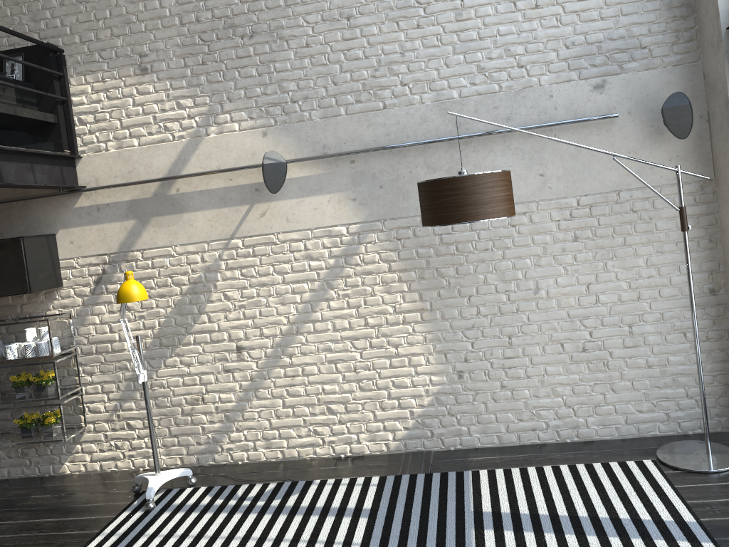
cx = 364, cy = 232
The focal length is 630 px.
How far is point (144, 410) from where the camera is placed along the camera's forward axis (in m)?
4.93

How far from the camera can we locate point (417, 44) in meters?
4.48

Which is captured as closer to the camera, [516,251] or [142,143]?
[516,251]

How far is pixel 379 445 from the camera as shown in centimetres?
467

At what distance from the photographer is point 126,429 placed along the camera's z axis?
497 centimetres

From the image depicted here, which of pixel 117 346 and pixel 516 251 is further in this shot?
pixel 117 346

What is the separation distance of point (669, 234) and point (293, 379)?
2.87 meters

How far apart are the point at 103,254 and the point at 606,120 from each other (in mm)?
3858

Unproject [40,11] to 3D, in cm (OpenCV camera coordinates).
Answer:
(-251, -172, 489)

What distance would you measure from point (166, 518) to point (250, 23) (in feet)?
11.3

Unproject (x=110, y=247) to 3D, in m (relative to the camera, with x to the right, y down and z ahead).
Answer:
(-1.97, 0.12, 4.90)

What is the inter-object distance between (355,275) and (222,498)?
176 centimetres

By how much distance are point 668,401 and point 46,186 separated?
15.1 ft

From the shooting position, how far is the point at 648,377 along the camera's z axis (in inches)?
172

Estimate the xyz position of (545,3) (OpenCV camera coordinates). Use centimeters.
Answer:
(125, -157, 434)

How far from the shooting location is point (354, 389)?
15.3ft

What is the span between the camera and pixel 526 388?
4.50 meters

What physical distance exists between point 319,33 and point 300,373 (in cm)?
252

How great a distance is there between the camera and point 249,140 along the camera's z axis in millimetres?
4694

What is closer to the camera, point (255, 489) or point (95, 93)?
point (255, 489)

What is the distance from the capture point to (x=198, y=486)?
4.50 metres
